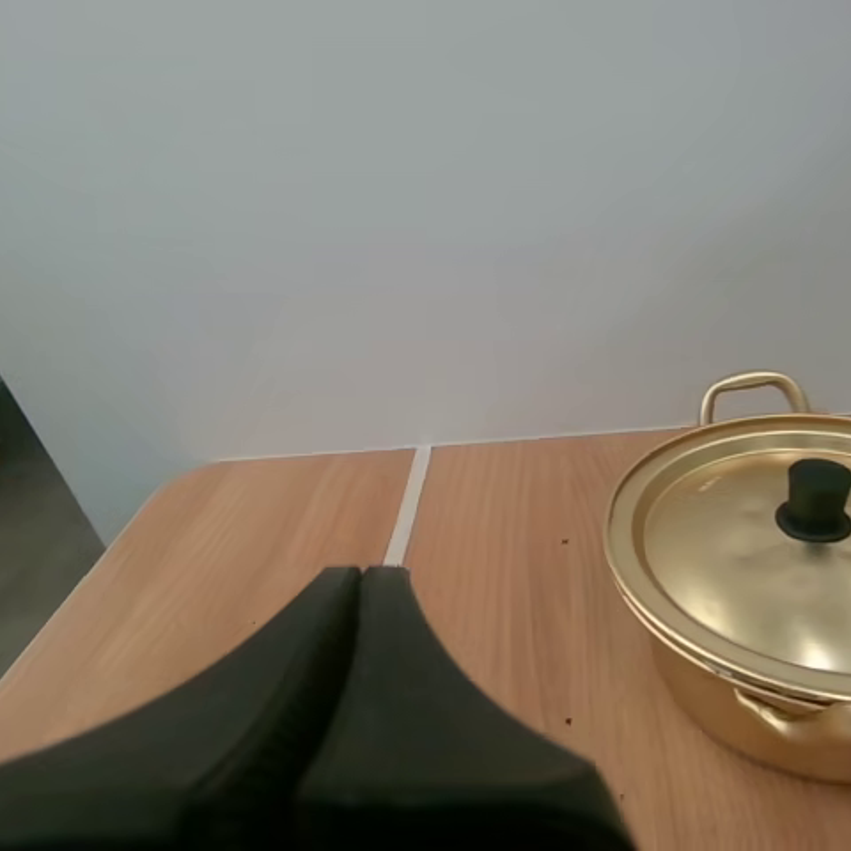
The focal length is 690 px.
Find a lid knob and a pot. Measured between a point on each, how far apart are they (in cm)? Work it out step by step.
Lid knob: at (812, 515), depth ≈ 26.8 cm
Pot: at (798, 554), depth ≈ 26.5 cm
Offset across the image ≈ 1.6 cm
Depth offset = 26.8 - 26.5 = 0.3 cm
Straight-line distance = sqrt(offset across the image^2 + depth offset^2) = sqrt(1.6^2 + 0.3^2) = 1.6 cm
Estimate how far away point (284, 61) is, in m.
0.400
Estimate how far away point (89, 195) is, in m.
0.460
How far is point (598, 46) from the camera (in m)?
0.376
